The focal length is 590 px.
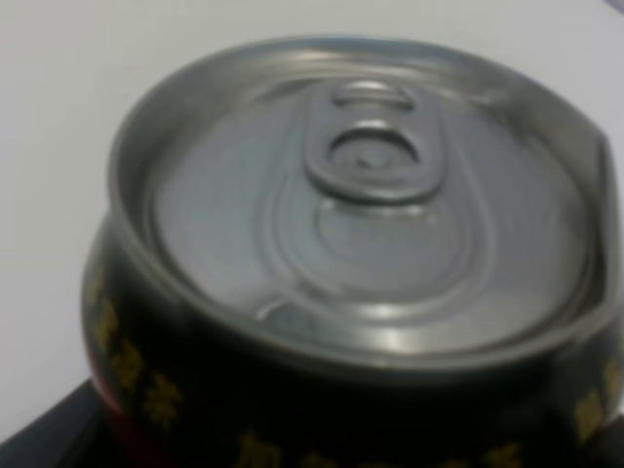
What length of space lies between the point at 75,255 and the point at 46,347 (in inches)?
1.43

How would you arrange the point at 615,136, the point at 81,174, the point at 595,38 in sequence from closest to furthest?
1. the point at 81,174
2. the point at 615,136
3. the point at 595,38

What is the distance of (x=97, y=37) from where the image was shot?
0.288 metres

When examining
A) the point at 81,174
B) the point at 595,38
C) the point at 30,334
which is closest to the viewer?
the point at 30,334

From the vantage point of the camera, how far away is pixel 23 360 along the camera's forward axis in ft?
0.597

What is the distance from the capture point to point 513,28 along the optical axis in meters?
0.331

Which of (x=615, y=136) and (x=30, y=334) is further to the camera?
(x=615, y=136)

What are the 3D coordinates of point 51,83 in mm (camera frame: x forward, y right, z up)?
(264, -115, 69)

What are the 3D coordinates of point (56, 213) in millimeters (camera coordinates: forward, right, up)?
(219, -94, 9)

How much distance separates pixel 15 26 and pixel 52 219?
12.8cm

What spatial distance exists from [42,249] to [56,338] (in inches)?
1.47

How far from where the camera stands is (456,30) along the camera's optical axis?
323 mm

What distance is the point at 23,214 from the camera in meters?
0.217

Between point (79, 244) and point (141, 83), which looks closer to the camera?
point (79, 244)

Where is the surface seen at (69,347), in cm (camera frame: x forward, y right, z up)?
(18.6, -7.6, -3.5)

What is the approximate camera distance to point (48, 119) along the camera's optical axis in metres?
0.249

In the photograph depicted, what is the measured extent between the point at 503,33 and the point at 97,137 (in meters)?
0.223

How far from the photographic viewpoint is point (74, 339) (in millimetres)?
188

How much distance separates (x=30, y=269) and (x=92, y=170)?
0.050m

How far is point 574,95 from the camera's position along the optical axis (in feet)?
0.976

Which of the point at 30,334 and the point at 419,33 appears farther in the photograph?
the point at 419,33

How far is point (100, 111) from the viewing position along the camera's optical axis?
0.256m

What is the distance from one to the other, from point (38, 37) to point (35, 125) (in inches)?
2.49
